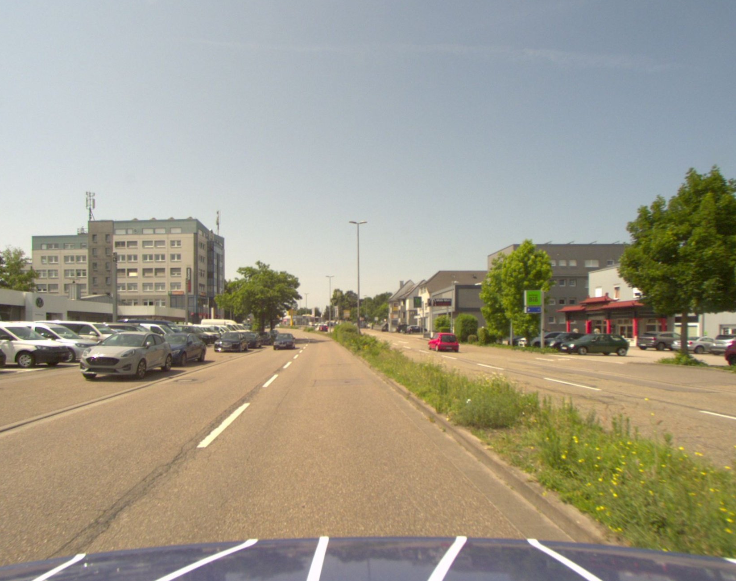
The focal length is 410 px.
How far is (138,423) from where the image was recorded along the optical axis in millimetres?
7029

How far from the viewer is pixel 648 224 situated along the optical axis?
18.6 meters

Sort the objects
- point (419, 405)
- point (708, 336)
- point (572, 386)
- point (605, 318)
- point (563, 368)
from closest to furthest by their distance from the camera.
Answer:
point (419, 405) → point (572, 386) → point (563, 368) → point (708, 336) → point (605, 318)

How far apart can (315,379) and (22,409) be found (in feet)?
26.1

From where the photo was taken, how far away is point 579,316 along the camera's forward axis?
51.6 meters

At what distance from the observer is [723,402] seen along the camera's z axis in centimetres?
1081

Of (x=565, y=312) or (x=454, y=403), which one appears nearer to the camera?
(x=454, y=403)

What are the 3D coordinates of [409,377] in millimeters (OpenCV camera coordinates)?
(989, 2266, 10490)

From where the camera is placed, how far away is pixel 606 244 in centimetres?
6519

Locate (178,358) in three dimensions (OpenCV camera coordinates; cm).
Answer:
(-825, 291, 1646)

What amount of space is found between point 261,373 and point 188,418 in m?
8.36

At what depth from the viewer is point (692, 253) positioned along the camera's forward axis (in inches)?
645

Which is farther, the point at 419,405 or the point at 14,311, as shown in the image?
the point at 14,311

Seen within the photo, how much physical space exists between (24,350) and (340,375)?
11984 mm

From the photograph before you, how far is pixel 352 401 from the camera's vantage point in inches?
357

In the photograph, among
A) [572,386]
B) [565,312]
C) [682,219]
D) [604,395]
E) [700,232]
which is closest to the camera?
[604,395]

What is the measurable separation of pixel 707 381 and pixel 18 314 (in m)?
42.6

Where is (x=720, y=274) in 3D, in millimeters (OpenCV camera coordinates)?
(12093, -427, 15796)

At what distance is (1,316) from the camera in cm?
2865

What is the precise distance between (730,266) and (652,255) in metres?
2.30

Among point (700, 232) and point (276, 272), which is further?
point (276, 272)

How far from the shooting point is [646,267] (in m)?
16.7

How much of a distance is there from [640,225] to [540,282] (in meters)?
11.2
